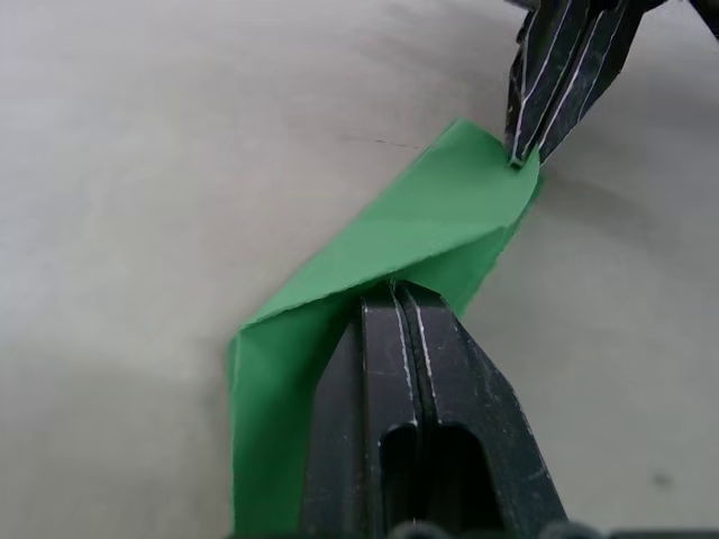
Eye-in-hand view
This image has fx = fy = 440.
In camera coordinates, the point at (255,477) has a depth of 0.076 m.
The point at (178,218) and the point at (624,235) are 0.130 m apart.
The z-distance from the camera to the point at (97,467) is 0.077 m.
